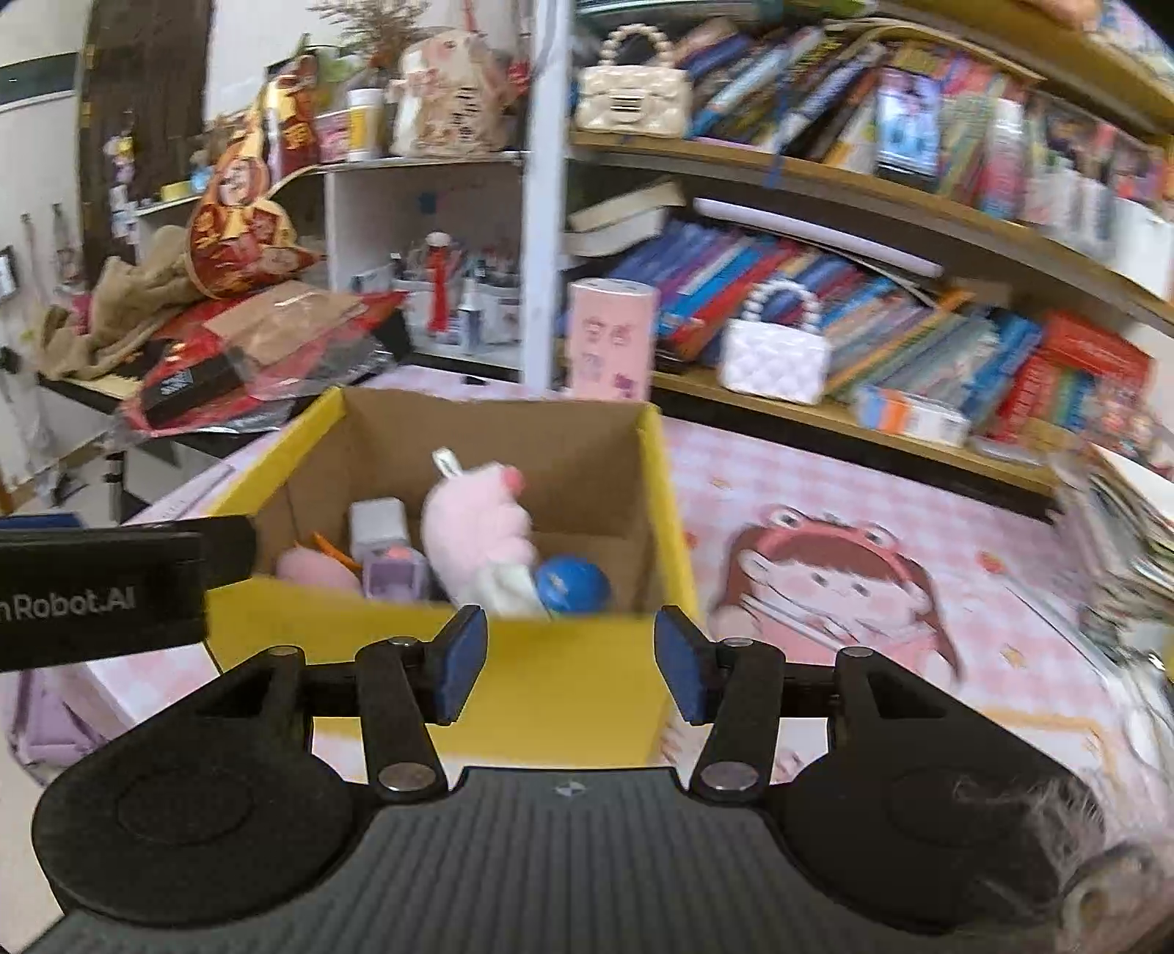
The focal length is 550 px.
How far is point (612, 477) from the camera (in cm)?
40.2
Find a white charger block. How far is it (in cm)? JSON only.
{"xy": [378, 525], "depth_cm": 39.5}
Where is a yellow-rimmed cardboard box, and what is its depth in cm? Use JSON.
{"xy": [558, 683], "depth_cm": 22.6}
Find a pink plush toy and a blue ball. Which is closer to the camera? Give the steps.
Pink plush toy: pixel (477, 525), depth ~ 34.1 cm
Blue ball: pixel (572, 584), depth ~ 28.9 cm
Depths: 28.9 < 34.1
Closer to the camera: blue ball
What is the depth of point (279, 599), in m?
0.210
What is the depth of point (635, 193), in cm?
62.6
